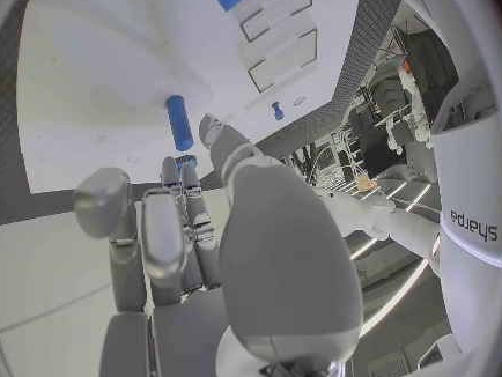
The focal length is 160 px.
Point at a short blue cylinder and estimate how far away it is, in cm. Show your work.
Position in the image: (183, 138)
Edge pixels: (173, 96), (186, 150)
Size in the image = sqrt((186 - 173)^2 + (150 - 96)^2) = 56 px
Physical size ≈ 4.5 cm
Depth = focal length * physical size / size in the image = 160 * 4.5 / 56 = 12.9 cm
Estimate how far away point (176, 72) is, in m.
0.108
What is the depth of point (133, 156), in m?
0.189
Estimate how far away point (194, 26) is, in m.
0.081
